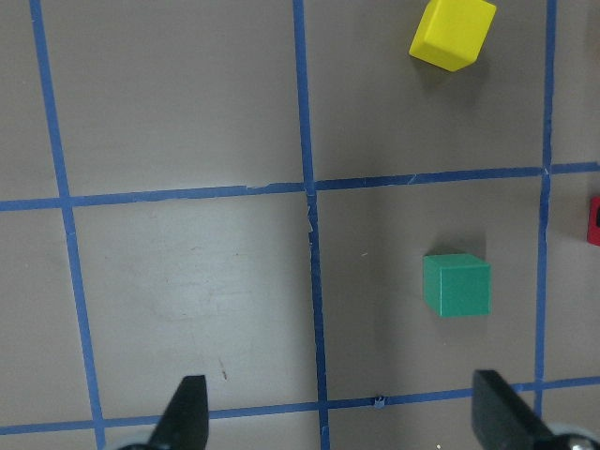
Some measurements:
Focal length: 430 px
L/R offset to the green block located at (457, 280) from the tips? right by 13.2 cm
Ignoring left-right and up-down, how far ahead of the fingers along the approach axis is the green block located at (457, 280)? ~24.4 cm
